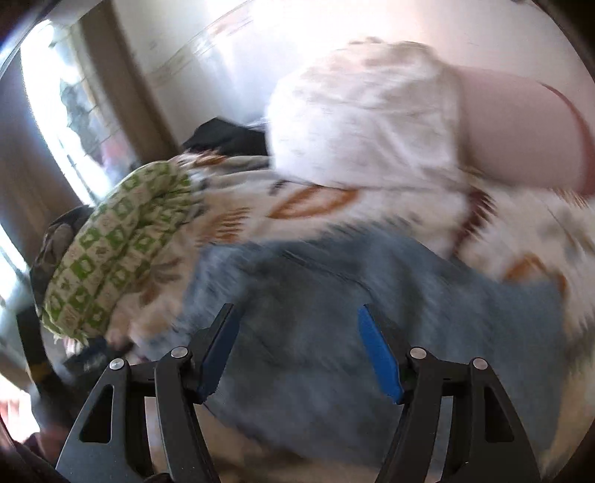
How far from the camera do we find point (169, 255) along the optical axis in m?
0.402

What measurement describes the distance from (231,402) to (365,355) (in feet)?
0.399

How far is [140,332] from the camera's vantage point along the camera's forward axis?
269 mm

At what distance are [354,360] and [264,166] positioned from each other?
1.538 feet

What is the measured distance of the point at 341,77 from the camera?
1.116ft

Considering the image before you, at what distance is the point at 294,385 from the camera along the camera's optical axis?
0.549 ft

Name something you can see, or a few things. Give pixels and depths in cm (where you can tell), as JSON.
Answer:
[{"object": "folded pants", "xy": [310, 328], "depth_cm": 19.7}, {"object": "window", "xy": [48, 112]}, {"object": "pink headboard", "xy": [521, 134]}]

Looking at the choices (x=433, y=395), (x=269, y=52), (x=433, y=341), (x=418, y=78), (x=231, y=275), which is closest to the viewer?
(x=433, y=395)

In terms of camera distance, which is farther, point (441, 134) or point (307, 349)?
point (441, 134)

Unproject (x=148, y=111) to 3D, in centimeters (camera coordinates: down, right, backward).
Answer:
(-69.7, -75.4, -82.8)

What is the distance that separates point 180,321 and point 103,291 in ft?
0.727

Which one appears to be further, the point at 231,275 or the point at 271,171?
the point at 271,171

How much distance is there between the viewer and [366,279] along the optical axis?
216 mm

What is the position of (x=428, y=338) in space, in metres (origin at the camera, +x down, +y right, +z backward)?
(0.077, 0.112, -0.159)

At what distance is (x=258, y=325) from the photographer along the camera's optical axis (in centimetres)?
20.3

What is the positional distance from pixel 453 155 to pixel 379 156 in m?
0.122

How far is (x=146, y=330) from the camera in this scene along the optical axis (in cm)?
27.0

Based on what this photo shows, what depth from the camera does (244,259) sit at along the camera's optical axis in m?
0.249
